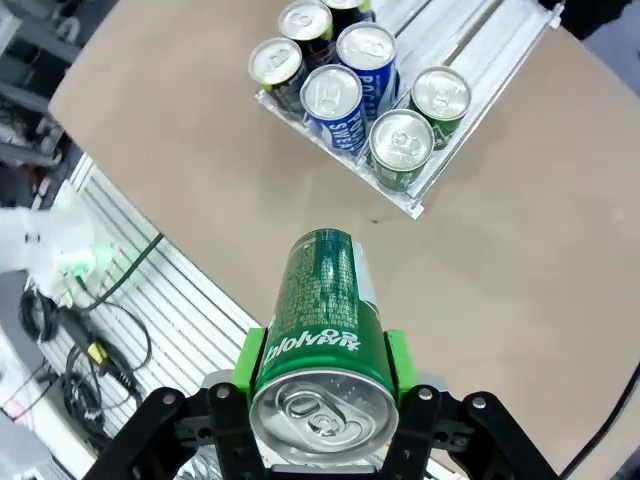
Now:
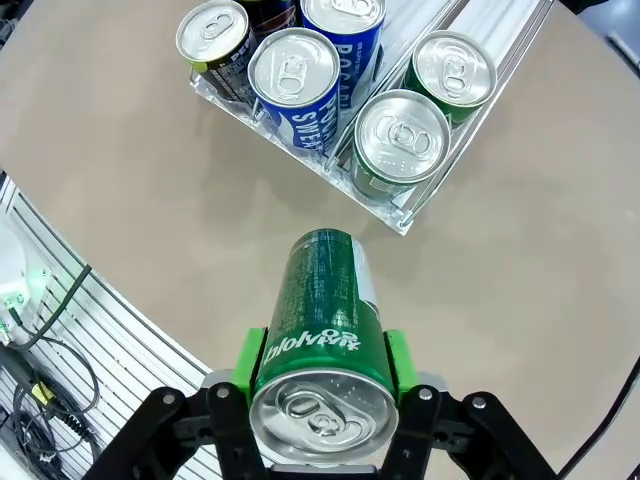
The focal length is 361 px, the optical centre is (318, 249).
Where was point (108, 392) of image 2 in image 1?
[160, 353]
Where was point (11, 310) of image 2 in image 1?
[77, 277]
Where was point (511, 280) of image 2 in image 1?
[503, 260]
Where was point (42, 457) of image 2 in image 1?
[87, 414]
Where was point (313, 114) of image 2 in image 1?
[344, 124]
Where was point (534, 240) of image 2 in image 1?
[524, 228]
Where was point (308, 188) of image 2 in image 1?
[343, 180]
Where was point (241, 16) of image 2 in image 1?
[296, 51]
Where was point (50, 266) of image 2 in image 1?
[118, 240]
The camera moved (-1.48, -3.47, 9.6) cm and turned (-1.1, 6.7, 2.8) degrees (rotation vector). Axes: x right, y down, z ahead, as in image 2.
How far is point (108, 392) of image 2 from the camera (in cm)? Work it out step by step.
Match in image 1: (160, 353)
Lens distortion: too large to triangulate
Estimated depth ≈ 49.1 cm
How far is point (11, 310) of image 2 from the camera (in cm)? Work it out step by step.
Match in image 1: (77, 277)
Lens distortion: too large to triangulate
Estimated depth ≈ 44.8 cm
